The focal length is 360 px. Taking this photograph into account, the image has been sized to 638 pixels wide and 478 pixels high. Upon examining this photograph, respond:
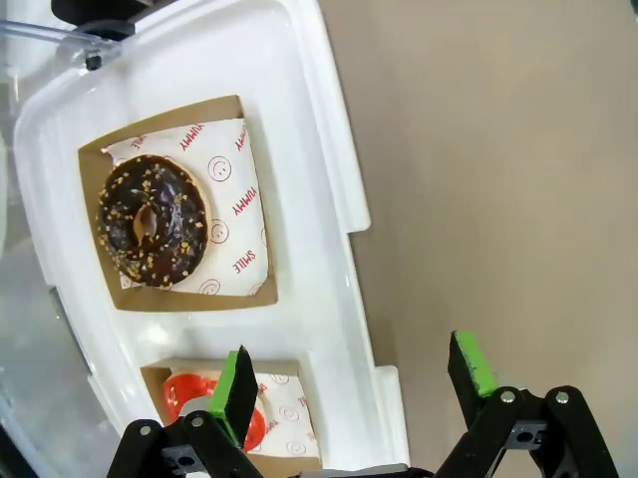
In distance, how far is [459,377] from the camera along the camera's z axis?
0.393 feet

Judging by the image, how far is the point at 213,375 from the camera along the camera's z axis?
9.98 inches

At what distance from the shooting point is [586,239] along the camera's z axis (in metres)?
0.211

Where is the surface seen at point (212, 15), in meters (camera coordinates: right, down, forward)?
(-0.070, -0.152, 0.200)

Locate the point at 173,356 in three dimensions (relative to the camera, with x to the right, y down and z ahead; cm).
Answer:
(-12.5, 9.7, 28.6)

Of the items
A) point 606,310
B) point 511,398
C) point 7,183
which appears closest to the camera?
point 511,398

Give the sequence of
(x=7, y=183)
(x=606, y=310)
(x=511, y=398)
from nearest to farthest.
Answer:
1. (x=511, y=398)
2. (x=606, y=310)
3. (x=7, y=183)

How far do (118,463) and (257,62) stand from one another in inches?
8.90

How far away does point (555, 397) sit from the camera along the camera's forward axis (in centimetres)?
8.4

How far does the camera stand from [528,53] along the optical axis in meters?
0.188

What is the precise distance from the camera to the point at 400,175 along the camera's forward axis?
22.5cm

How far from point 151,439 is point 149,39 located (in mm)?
248

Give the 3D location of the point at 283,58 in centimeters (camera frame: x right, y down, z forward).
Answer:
(-2.2, -11.9, 21.0)

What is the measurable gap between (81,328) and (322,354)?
0.240 metres

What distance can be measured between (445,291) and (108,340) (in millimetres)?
301

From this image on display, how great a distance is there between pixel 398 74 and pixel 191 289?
0.208m

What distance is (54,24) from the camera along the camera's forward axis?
0.753 ft

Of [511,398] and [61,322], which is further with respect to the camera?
[61,322]

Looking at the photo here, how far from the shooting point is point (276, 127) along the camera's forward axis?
0.223 metres

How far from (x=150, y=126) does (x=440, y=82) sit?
0.640ft

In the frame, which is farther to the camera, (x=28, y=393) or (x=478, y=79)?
(x=28, y=393)

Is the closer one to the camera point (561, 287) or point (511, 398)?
point (511, 398)

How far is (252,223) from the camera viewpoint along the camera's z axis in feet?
0.797
